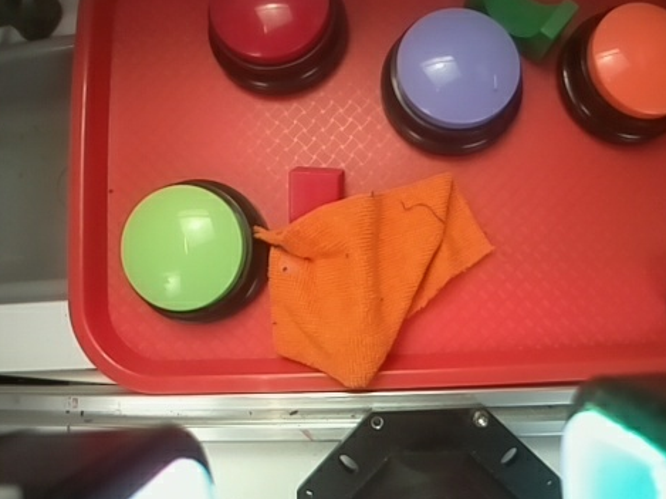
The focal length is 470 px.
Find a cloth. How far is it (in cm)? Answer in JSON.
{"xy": [368, 276], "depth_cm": 28.0}
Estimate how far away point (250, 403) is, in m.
0.300
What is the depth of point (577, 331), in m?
0.297
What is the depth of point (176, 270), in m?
0.270
